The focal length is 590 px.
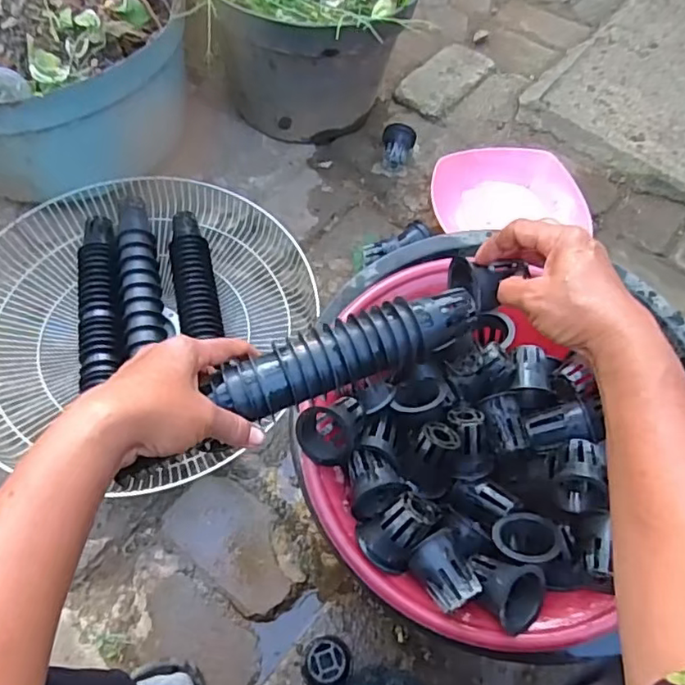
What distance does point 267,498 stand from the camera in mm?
695

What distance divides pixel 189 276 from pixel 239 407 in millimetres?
424

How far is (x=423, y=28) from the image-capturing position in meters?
1.145

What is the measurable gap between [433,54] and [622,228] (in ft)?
1.594

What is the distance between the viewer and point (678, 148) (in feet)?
3.249

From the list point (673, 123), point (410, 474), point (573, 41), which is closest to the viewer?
point (410, 474)

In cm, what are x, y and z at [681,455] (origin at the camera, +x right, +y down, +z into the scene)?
(16.8, 5.6, 29.1)

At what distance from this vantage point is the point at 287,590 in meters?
0.650

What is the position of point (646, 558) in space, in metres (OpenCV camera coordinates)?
(0.145, 0.103, 0.282)

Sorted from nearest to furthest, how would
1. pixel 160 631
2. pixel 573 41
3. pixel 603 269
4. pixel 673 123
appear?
pixel 603 269
pixel 160 631
pixel 673 123
pixel 573 41

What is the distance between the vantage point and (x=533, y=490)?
519 millimetres

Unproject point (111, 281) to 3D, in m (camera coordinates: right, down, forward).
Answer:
(-0.299, -0.079, 0.760)

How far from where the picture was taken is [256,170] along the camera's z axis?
93.7 centimetres

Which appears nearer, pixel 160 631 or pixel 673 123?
pixel 160 631

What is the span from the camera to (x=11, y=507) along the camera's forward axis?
0.846ft

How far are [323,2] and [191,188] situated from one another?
320 millimetres

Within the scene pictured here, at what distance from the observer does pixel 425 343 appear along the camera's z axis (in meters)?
0.417

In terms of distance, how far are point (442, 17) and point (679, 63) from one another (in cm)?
45.4

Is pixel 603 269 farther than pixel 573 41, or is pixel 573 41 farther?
pixel 573 41

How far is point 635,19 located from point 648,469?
1.198 m

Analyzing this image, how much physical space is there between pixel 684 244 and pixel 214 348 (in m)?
0.829

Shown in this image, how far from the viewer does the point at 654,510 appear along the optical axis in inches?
11.21

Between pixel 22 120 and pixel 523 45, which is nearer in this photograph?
pixel 22 120
